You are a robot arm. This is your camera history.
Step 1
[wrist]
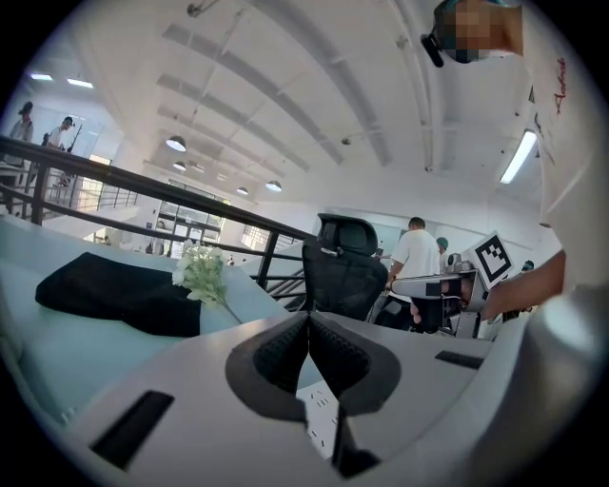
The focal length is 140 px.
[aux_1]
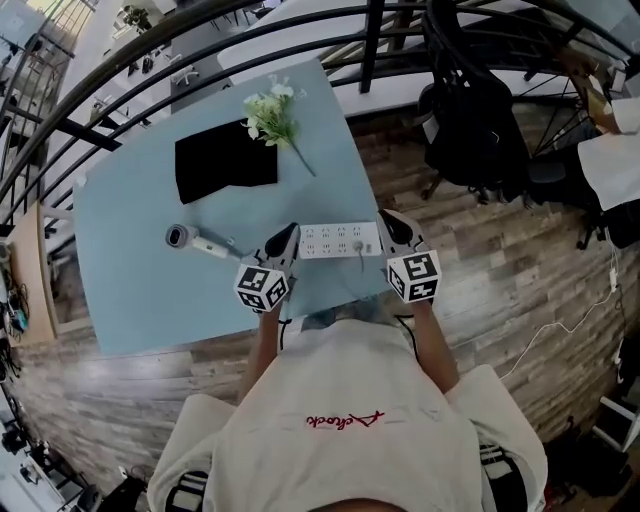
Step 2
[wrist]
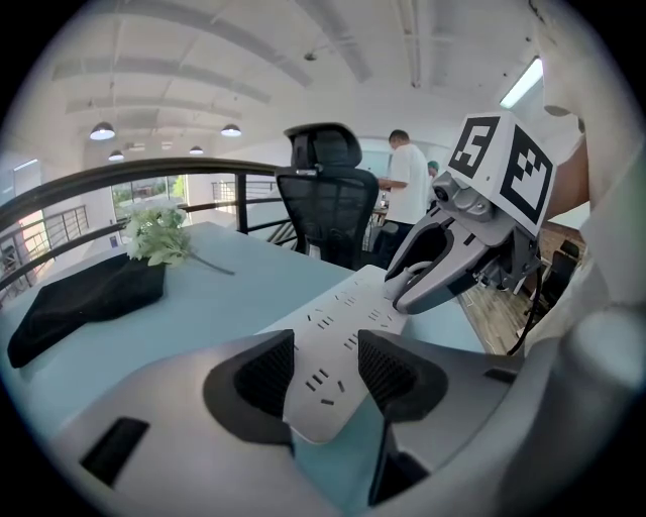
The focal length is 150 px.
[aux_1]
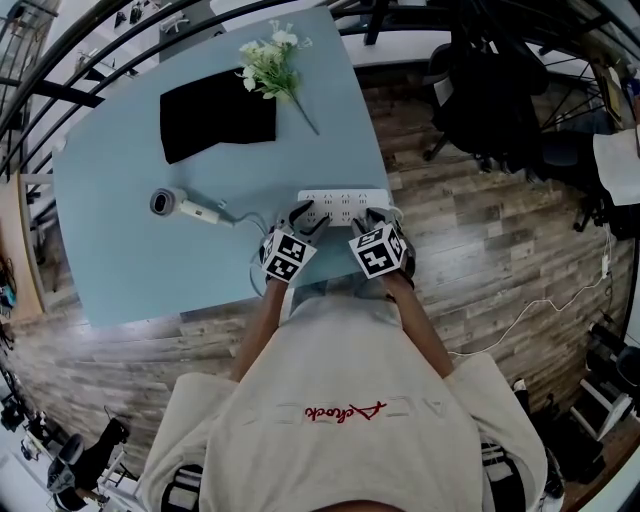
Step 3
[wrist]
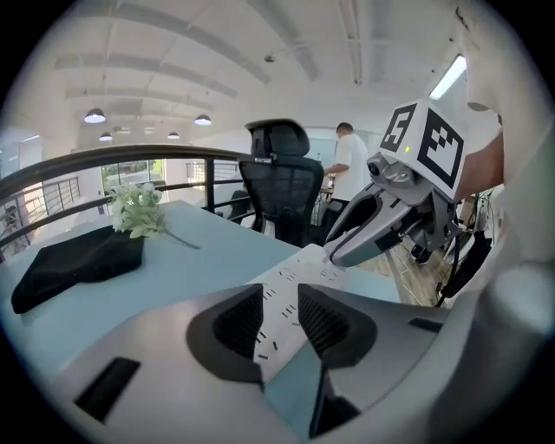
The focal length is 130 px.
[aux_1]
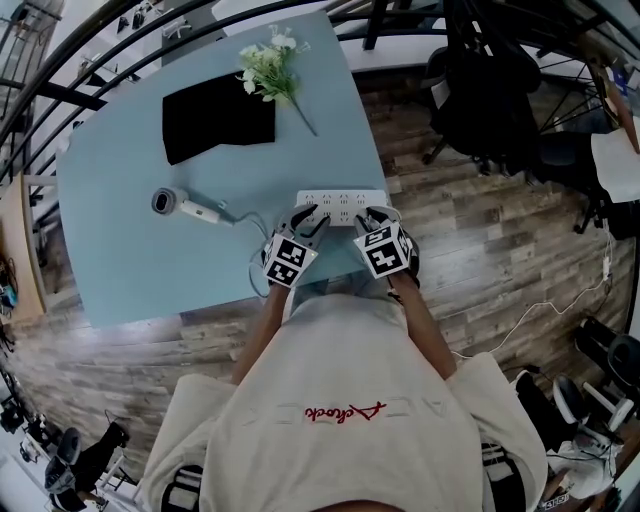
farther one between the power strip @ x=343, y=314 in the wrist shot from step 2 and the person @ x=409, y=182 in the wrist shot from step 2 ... the person
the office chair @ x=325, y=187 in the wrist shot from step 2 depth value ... 0.6 m
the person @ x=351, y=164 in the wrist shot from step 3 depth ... 1.0 m
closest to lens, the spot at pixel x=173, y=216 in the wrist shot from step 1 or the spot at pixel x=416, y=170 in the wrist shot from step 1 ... the spot at pixel x=416, y=170 in the wrist shot from step 1
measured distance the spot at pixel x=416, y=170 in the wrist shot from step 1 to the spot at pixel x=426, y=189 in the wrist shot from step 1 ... 0.6 m
